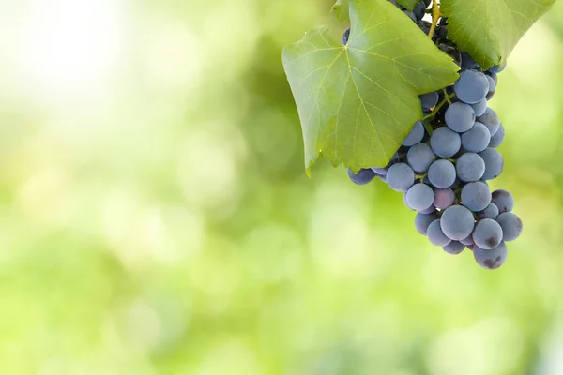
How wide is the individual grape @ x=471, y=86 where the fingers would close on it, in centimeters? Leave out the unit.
1.5

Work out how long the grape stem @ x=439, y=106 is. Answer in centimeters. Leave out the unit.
1.9

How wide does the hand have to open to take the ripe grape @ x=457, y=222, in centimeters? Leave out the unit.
1.6

